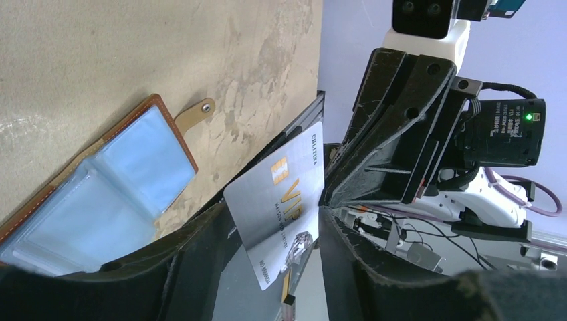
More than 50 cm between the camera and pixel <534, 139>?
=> No
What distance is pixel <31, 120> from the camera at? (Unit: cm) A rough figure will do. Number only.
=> 17
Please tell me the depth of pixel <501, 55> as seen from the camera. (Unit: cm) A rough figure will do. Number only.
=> 57
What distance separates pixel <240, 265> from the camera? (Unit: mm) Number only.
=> 445
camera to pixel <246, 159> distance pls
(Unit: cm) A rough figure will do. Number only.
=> 44
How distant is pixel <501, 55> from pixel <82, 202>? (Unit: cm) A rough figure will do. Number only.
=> 73
